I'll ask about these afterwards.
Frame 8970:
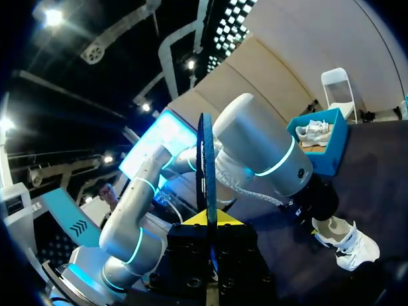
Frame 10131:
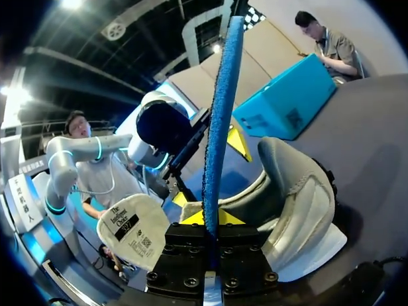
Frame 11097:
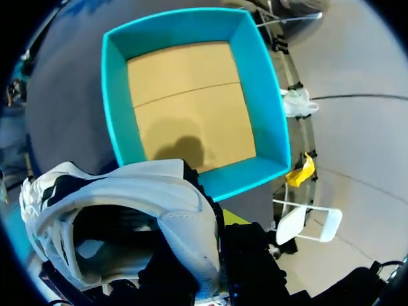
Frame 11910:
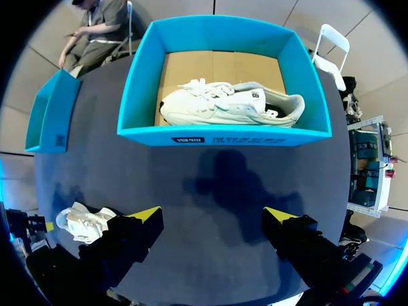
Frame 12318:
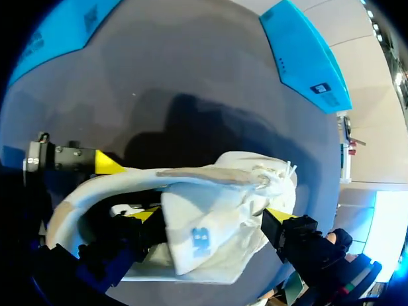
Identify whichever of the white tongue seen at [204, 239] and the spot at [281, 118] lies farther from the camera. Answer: the spot at [281, 118]
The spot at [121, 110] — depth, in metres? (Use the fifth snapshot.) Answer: 0.14 m
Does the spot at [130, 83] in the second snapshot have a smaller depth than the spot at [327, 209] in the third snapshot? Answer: no
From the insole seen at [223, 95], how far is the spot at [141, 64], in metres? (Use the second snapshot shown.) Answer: 5.11 m
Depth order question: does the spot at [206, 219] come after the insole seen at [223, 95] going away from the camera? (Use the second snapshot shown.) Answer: yes
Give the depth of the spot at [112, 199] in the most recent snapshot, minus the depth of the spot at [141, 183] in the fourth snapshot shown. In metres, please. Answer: -0.22 m
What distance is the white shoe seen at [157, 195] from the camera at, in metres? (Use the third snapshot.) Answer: 0.08 m
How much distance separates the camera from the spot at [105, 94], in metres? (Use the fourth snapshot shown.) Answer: 0.35 m
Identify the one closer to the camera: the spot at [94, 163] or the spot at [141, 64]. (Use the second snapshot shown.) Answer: the spot at [94, 163]
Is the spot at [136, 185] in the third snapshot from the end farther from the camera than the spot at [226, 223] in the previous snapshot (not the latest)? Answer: no
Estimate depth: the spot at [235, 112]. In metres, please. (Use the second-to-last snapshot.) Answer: 0.22 m
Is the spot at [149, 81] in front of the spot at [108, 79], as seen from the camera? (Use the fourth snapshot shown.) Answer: yes
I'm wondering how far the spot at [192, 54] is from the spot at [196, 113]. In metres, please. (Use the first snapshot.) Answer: 4.04 m
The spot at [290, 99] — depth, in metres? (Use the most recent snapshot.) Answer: 0.28 m
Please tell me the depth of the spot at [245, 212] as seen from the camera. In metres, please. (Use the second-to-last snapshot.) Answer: 0.30 m
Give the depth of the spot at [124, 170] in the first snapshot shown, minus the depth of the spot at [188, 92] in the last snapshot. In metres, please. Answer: 1.47 m
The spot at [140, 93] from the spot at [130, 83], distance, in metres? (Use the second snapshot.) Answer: 0.74 m
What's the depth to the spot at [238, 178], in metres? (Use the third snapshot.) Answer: 0.28 m
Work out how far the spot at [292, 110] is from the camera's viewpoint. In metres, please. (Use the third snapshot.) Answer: 1.13 m
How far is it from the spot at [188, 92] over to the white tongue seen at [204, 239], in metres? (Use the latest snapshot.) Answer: 0.17 m
